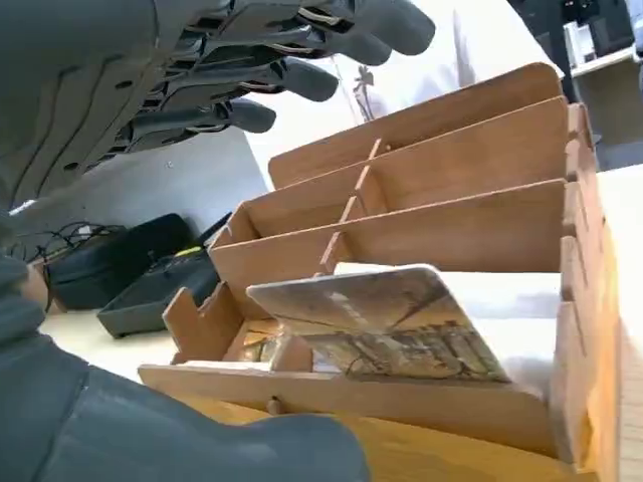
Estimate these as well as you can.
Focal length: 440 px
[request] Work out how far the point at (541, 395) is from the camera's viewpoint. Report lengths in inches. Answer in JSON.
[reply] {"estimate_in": 4.2}
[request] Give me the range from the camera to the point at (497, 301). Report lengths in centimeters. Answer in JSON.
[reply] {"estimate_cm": 15.1}
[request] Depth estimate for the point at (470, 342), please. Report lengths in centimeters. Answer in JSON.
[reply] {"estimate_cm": 10.3}
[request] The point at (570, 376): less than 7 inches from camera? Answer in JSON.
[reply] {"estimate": true}
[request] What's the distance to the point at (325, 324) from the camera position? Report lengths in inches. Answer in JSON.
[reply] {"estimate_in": 4.6}
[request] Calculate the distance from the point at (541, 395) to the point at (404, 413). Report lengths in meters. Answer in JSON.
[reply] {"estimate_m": 0.041}
